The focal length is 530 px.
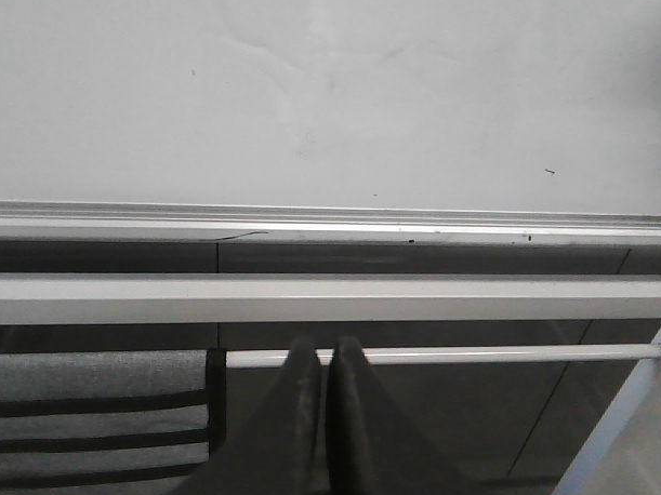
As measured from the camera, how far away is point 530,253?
11.56 inches

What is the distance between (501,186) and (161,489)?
0.308 m

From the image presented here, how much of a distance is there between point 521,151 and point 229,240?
14.6 centimetres

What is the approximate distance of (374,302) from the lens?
0.972ft

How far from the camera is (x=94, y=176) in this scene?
0.235 metres

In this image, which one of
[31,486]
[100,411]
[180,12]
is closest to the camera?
[180,12]

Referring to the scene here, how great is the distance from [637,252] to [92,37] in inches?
11.49

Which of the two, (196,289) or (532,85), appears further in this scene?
(196,289)

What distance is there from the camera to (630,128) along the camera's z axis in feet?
0.824

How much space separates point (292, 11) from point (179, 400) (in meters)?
0.235

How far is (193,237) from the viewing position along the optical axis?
0.256 meters

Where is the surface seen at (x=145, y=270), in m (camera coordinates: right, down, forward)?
(-0.097, 0.012, 0.281)

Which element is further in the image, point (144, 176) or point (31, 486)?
point (31, 486)

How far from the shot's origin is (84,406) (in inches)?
12.65

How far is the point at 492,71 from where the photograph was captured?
0.226m

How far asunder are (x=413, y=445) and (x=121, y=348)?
10.46 inches

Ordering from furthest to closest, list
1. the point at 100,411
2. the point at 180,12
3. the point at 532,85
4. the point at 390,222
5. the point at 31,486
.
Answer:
the point at 31,486, the point at 100,411, the point at 390,222, the point at 532,85, the point at 180,12

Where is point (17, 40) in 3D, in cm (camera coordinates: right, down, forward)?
(-11.6, -7.7, 19.6)

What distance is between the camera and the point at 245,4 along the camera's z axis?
19.8 cm

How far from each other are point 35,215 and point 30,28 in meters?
0.085

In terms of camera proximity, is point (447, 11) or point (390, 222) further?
point (390, 222)

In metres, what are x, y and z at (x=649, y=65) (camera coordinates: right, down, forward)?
(0.139, -0.080, 0.232)

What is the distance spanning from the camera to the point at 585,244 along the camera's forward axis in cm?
29.1
